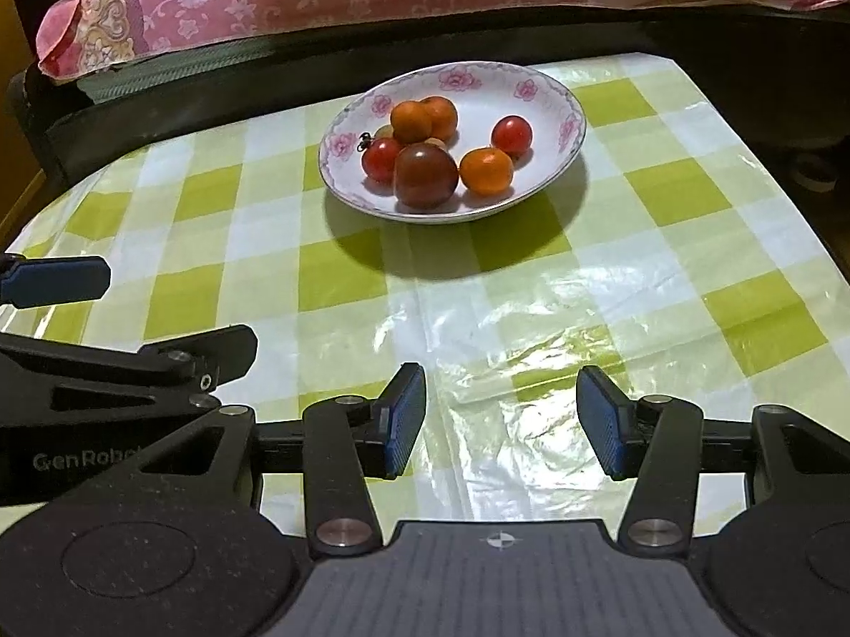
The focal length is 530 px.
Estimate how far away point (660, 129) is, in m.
0.384
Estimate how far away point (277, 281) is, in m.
0.312
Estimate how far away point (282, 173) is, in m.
0.386
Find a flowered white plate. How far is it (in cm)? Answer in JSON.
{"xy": [486, 91], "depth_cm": 40.9}
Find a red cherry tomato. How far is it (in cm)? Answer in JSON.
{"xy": [379, 159], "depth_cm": 34.1}
